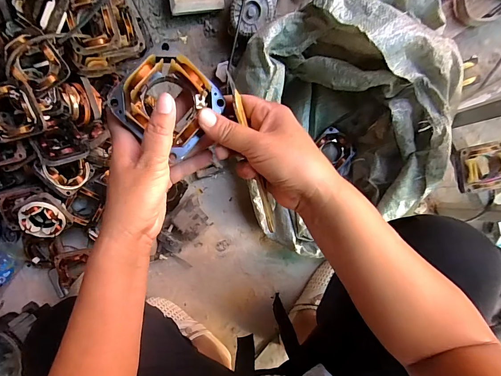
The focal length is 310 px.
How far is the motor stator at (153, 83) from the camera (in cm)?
28.1
